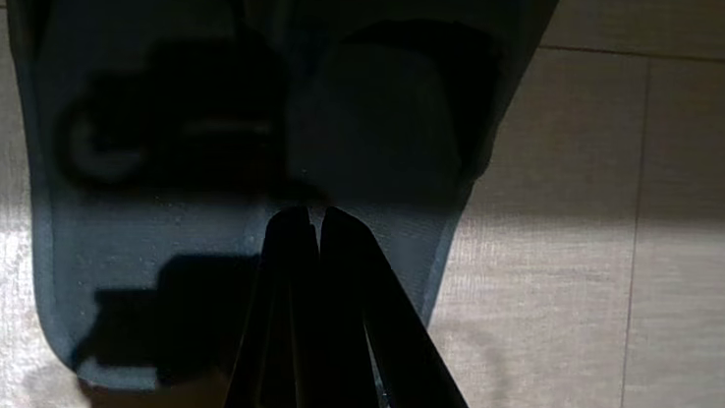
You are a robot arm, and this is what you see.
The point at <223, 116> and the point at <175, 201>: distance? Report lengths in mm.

roughly 34 millimeters

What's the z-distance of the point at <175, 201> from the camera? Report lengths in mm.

Looks like 213 millimeters.

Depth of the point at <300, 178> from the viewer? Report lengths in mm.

About 231 millimeters from the camera.

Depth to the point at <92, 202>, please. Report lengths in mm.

The point at <92, 202> sits about 205 millimeters away.

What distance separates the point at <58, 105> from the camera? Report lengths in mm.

It's about 206 millimeters away.

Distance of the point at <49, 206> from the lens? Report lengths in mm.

206 millimeters.

